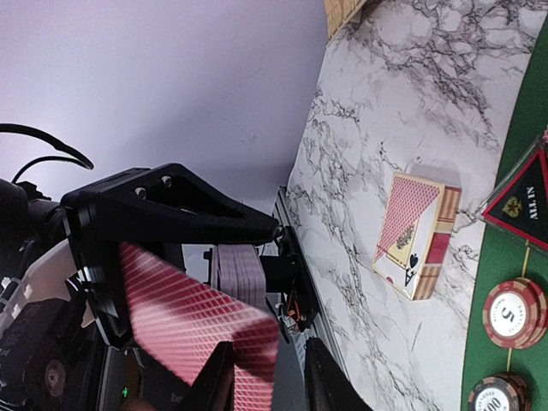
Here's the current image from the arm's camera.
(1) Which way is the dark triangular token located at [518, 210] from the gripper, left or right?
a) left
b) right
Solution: b
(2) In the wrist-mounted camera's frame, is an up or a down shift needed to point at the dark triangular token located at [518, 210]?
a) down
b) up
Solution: b
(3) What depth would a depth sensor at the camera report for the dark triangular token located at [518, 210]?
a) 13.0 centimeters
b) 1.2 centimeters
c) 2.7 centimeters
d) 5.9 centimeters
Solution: a
